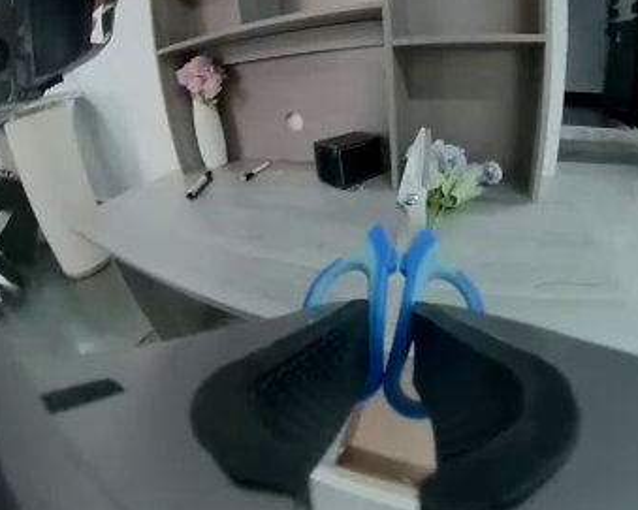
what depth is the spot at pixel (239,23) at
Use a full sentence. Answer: The distance from the camera to the spot at pixel (239,23) is 44.9 centimeters.
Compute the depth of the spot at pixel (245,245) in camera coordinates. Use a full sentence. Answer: From where the picture was taken, the spot at pixel (245,245) is about 43.9 centimeters away.
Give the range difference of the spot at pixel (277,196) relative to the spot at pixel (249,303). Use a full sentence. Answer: Behind the spot at pixel (249,303), at a greater camera distance, sits the spot at pixel (277,196), by 23.6 centimeters.
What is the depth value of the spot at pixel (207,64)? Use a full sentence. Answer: From the look of it, the spot at pixel (207,64) is 62.6 centimeters from the camera.
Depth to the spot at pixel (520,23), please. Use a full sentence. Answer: Along the camera's viewing axis, the spot at pixel (520,23) is 30.7 centimeters out.
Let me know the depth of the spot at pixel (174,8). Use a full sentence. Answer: The depth at the spot at pixel (174,8) is 57.0 centimeters.
